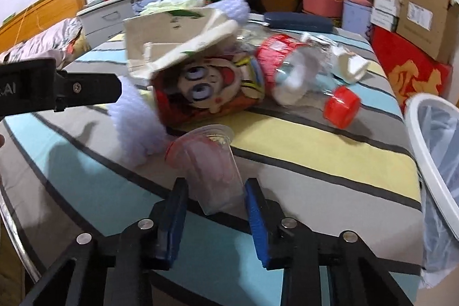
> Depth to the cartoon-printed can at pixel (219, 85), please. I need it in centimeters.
14.3
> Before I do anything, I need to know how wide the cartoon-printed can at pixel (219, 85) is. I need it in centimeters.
4.5
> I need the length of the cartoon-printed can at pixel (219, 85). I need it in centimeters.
8.0
